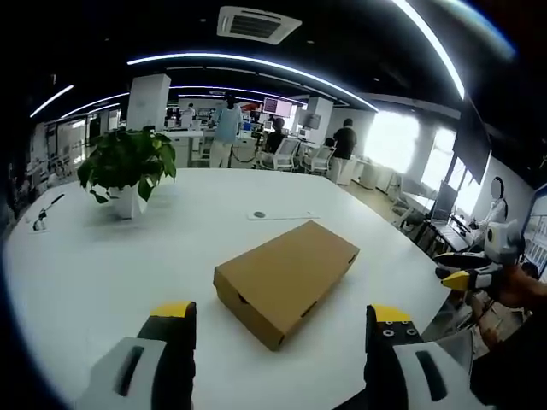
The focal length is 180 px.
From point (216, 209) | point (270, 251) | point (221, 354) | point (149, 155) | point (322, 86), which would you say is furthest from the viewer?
point (322, 86)

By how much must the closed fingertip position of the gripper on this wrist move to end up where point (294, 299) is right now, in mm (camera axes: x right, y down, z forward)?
(22, 68, 132)

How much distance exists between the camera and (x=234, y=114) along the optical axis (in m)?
2.268

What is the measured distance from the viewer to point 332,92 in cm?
407.9

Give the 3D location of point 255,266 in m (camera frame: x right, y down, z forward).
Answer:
(-0.044, 0.077, 0.301)

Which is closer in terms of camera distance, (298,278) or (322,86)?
(298,278)

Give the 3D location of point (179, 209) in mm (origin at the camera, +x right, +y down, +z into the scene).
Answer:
(-362, -43, 563)

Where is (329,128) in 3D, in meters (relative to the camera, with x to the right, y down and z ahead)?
(1.637, -3.193, 5.428)

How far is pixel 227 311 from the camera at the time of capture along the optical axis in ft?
0.998

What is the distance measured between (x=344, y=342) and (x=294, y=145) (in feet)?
9.213

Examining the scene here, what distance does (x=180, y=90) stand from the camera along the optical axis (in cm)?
433.4

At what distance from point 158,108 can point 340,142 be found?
4770 millimetres

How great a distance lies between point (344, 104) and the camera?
464.8cm

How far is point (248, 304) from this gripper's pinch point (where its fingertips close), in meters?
0.142

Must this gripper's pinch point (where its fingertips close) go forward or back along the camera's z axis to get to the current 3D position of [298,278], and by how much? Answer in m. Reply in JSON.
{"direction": "forward", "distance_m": 0.172}

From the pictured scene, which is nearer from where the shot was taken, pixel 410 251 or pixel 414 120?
pixel 410 251

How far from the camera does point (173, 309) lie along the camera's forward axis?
0.079 metres

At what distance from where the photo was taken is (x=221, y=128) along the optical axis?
2343 mm

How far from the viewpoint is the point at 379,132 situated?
4002mm

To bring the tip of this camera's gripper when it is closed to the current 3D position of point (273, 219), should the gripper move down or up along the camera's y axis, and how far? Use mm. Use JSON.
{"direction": "up", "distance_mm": 60}

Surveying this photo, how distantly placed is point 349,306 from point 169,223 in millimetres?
558

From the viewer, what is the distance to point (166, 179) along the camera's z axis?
2.492ft

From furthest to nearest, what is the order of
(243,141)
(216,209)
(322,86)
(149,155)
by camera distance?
1. (322,86)
2. (243,141)
3. (216,209)
4. (149,155)

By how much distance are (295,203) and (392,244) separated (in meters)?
0.467

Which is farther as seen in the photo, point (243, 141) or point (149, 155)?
point (243, 141)

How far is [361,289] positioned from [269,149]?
2680 millimetres

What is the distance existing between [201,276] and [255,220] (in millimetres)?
291
